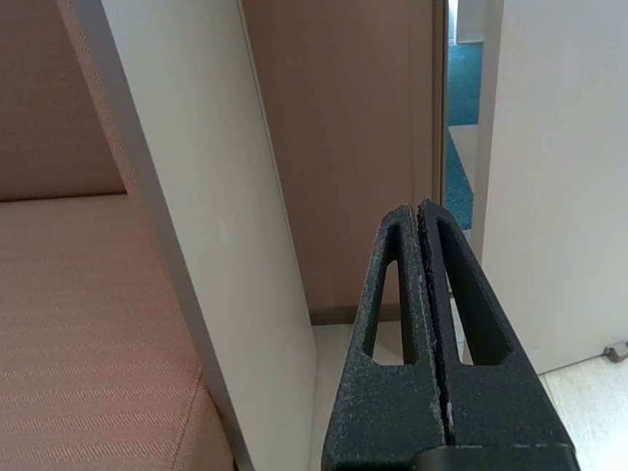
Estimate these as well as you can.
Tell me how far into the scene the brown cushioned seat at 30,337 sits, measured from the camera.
About 58.6cm.
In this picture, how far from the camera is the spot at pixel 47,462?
About 44.2cm.
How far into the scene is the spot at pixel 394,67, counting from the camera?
About 78.2cm.
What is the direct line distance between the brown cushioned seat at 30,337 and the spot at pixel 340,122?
About 55.7cm.
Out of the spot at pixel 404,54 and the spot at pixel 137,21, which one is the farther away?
The spot at pixel 404,54.
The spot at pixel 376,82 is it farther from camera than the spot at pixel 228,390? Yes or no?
Yes.
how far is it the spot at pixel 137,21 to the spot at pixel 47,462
About 38.1cm.
